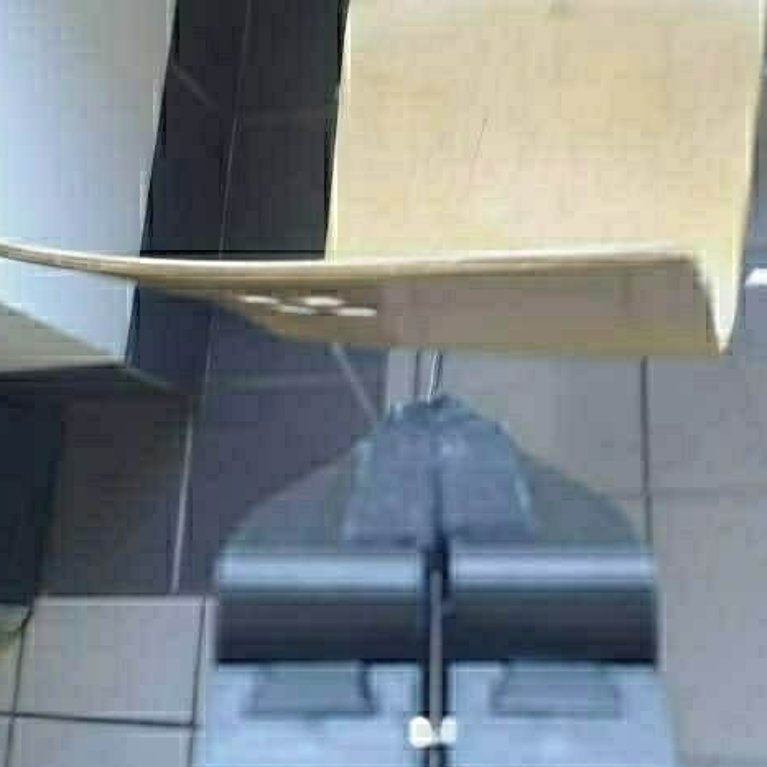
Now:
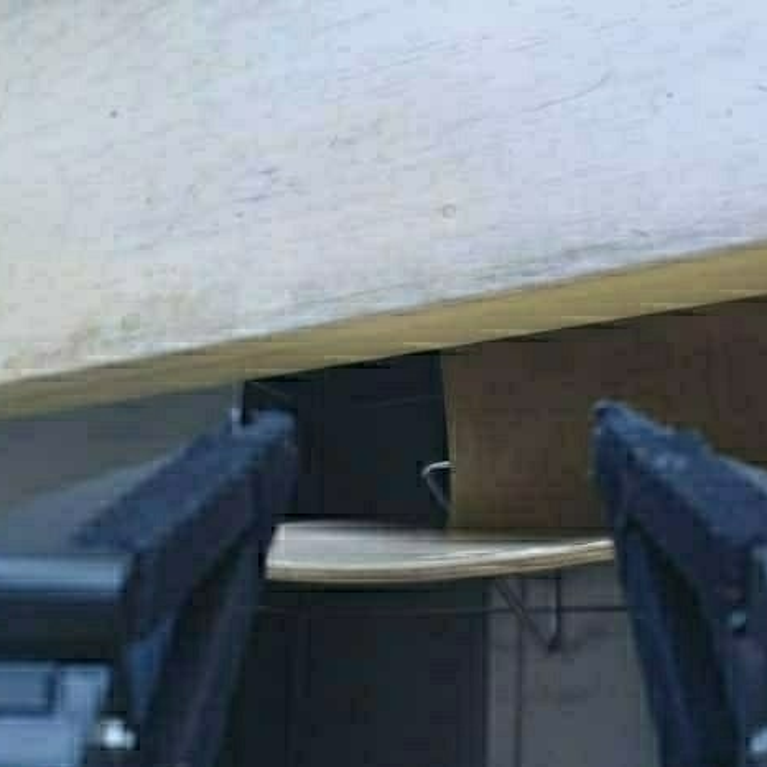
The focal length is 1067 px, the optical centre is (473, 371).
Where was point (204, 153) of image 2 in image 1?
out of view
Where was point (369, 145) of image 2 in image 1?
out of view
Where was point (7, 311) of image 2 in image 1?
out of view
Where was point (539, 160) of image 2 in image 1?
out of view
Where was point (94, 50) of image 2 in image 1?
out of view
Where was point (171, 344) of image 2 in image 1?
out of view
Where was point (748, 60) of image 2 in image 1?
out of view
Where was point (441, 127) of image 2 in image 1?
out of view
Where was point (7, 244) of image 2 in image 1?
out of view
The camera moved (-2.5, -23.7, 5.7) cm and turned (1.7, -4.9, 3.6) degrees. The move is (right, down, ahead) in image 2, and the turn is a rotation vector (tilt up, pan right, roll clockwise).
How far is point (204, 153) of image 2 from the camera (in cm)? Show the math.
In image 1: out of view, so can't triangulate
Depth ≈ 70.6 cm
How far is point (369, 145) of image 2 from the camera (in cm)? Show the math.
In image 1: out of view, so can't triangulate
Depth ≈ 64.0 cm
